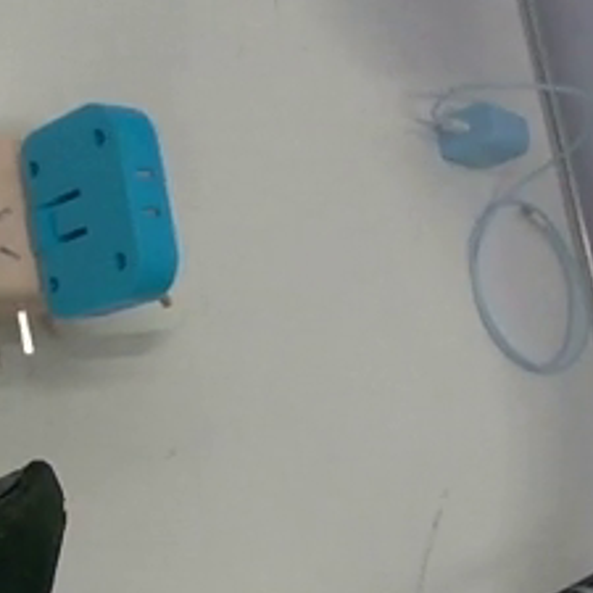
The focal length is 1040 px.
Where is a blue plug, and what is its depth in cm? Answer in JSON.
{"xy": [104, 238], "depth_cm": 32.8}
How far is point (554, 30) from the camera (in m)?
0.84
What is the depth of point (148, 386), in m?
0.45
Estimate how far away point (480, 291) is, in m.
0.66
